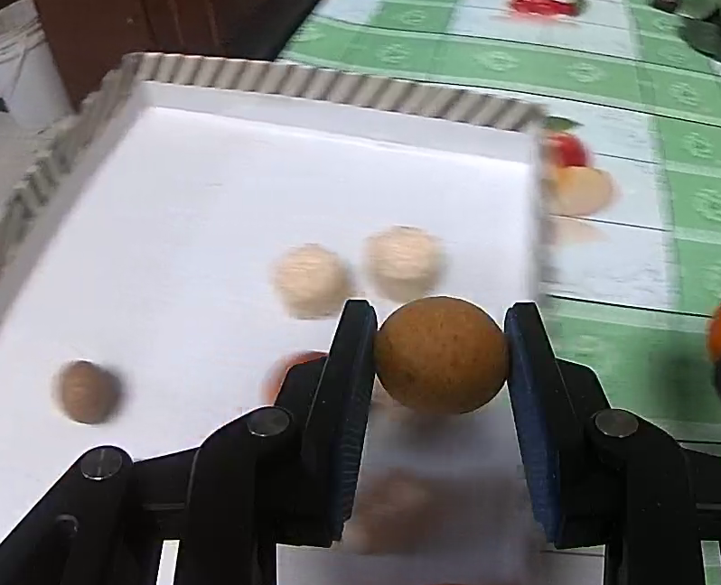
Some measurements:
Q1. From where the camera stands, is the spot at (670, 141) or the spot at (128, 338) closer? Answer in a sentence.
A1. Out of the spot at (670, 141) and the spot at (128, 338), closest to the camera is the spot at (128, 338).

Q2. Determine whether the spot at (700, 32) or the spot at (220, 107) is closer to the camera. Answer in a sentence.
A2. Between the spot at (700, 32) and the spot at (220, 107), the one more in the foreground is the spot at (220, 107).

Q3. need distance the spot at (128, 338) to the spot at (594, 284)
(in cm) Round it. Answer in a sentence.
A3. The direct distance between the spot at (128, 338) and the spot at (594, 284) works out to 20 centimetres.

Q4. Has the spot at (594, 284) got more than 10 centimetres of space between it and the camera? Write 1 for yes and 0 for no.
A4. 1

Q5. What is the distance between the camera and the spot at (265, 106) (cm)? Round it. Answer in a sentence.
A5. The spot at (265, 106) has a depth from the camera of 28 centimetres.

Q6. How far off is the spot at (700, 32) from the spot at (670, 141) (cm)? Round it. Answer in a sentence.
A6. The spot at (670, 141) and the spot at (700, 32) sit about 14 centimetres from each other.

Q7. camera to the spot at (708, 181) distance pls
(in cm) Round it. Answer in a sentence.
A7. The image puts the spot at (708, 181) at a depth of 25 centimetres.

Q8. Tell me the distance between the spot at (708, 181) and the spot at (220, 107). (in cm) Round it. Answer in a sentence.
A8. The direct distance between the spot at (708, 181) and the spot at (220, 107) works out to 27 centimetres.

